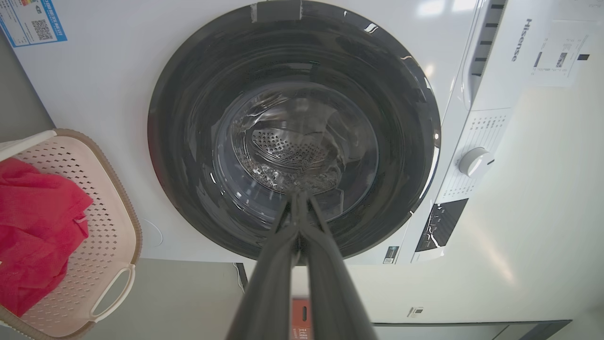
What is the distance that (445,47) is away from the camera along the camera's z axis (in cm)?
31.2

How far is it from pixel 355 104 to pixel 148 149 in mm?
385

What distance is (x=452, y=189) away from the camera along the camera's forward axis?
0.443m

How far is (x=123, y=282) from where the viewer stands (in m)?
0.438

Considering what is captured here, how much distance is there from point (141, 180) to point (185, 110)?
214 mm

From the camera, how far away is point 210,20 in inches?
12.34

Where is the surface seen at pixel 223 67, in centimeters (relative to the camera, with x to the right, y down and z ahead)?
(-11.0, -13.9, 33.2)

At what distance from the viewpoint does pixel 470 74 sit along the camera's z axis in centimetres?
33.1

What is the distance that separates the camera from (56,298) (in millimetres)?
377

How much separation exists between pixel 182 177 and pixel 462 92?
0.489 m

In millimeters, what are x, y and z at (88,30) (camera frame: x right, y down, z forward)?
(-318, -200, 329)

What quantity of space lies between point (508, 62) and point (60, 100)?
2.410 feet

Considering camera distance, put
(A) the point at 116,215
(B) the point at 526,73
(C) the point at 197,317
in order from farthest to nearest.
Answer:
(C) the point at 197,317
(A) the point at 116,215
(B) the point at 526,73

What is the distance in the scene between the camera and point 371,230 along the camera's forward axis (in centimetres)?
46.1

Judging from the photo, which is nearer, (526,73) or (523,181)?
(526,73)

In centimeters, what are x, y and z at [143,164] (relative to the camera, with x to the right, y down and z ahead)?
(-30.5, 0.2, 44.4)

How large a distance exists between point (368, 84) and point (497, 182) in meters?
0.406

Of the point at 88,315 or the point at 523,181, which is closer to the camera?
the point at 88,315

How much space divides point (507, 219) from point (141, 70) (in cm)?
85.0

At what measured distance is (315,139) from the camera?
1.448 ft

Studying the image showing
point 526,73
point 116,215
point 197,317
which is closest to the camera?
point 526,73

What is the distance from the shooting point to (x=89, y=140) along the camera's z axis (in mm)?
375

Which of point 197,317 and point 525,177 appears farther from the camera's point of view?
point 197,317
